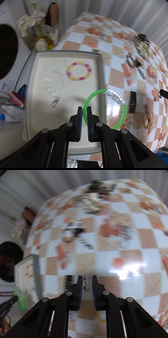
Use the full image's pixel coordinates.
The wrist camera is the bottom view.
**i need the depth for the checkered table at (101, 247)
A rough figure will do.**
0.22 m.

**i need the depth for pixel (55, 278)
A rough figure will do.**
0.25 m.

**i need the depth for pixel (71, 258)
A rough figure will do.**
0.24 m.

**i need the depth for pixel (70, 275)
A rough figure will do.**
0.23 m.

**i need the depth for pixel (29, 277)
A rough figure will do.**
0.29 m.

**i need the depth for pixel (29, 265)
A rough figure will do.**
0.31 m.

